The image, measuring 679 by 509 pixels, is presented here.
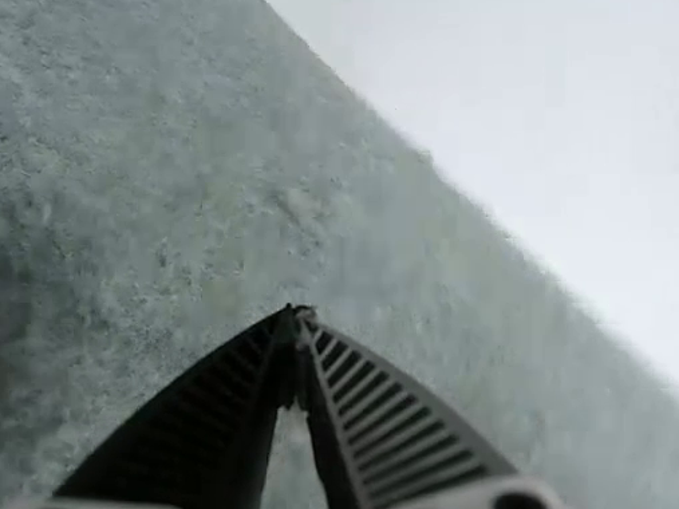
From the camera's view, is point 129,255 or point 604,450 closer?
point 129,255

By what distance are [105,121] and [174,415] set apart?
209 mm

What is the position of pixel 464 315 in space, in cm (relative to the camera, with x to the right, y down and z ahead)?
(7.6, 3.7, 37.3)

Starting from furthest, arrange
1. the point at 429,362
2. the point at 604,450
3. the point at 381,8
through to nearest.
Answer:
the point at 381,8 → the point at 604,450 → the point at 429,362

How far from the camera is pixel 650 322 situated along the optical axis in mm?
464

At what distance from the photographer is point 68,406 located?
0.626ft

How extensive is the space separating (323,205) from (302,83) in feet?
0.366

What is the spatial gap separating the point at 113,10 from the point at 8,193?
0.149 metres

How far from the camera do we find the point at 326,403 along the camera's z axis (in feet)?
0.338

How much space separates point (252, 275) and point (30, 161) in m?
0.102

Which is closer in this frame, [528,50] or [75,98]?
[75,98]

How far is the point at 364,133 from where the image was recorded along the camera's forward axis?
0.428 metres

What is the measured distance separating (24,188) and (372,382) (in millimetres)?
177

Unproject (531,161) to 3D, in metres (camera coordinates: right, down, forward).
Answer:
(0.138, -0.067, 0.438)

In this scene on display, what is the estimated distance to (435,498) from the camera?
7.8cm

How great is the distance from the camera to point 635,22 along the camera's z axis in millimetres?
377

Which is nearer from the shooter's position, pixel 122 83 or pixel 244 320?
pixel 244 320

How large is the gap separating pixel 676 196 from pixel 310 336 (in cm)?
37.8

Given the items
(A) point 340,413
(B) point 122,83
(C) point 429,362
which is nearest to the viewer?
(A) point 340,413

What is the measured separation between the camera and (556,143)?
1.397 ft

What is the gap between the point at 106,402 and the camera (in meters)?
0.200

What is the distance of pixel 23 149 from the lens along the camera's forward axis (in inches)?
9.19

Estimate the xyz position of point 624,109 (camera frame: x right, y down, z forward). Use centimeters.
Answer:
(18.8, -9.6, 40.1)
